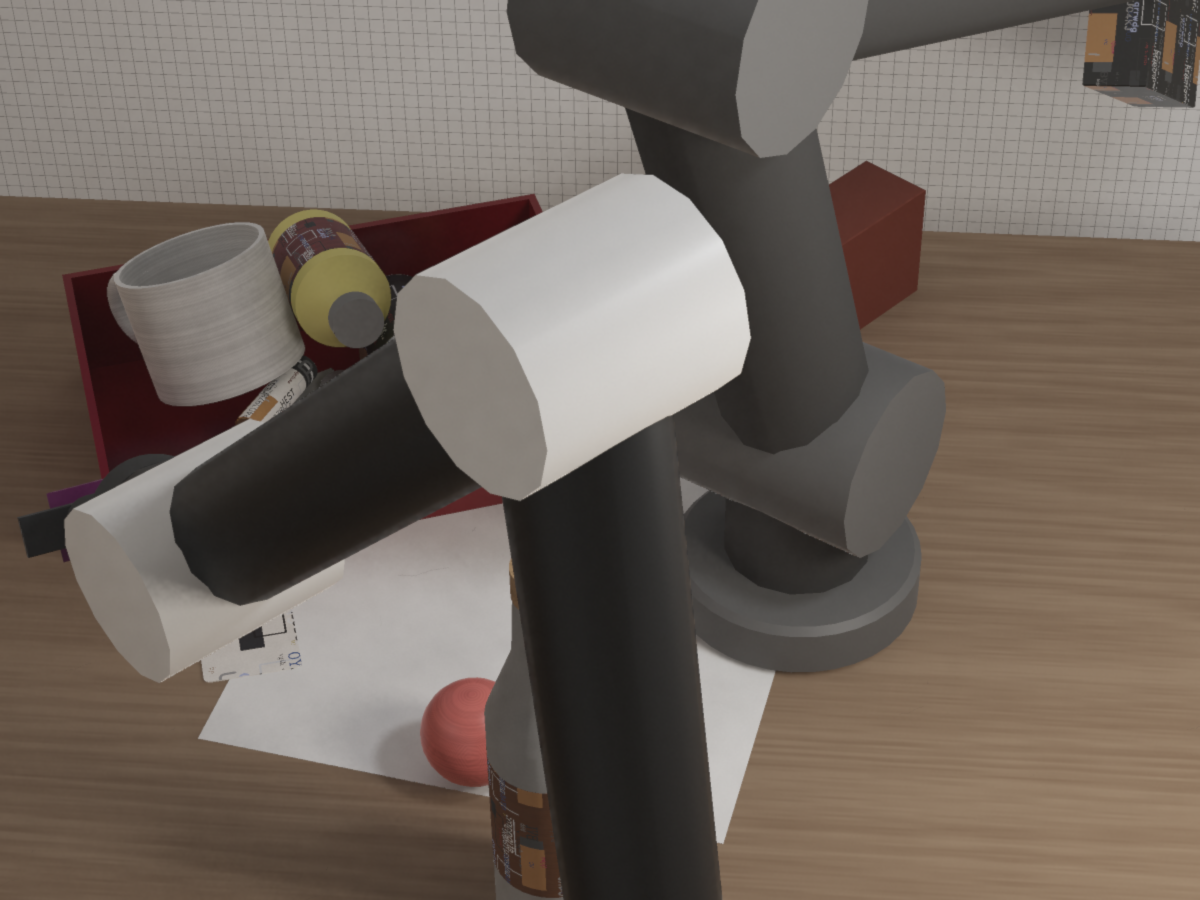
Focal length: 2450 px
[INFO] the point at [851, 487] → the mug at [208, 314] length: 0.39 metres
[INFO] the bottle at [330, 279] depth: 1.42 metres
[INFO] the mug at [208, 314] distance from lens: 1.40 metres
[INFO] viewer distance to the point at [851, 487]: 1.24 metres
